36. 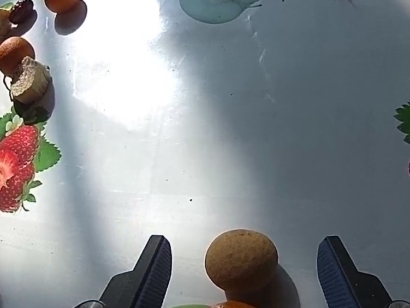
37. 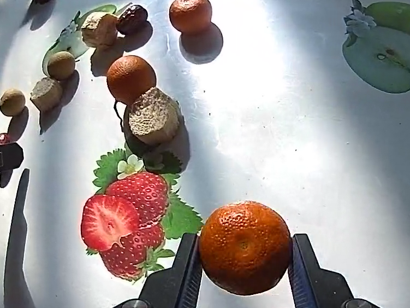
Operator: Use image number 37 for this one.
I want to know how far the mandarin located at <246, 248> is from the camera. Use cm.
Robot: 10 centimetres
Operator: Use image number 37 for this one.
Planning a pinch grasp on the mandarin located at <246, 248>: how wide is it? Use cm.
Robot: 3 centimetres
